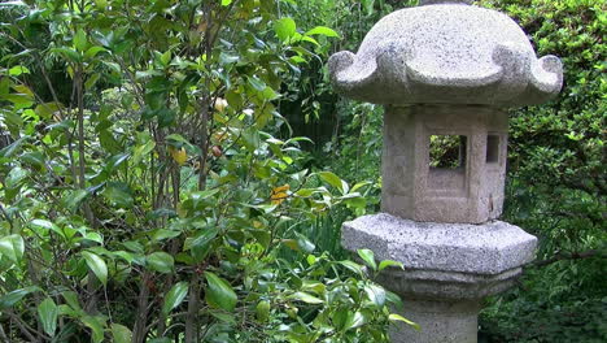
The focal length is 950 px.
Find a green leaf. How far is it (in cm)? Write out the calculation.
Position in the image: (219, 292)
Opposite edges: (205, 272), (232, 309)
Size in pixels = √((232 - 205)² + (309 - 272)²) = 46 px
Real size ≈ 8.5 cm
Depth = focal length × real size / size in pixels = 950 × 8.5 / 46 = 175.5 cm
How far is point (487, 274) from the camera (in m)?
2.44
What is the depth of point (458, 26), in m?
2.38
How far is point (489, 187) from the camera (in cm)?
256.0
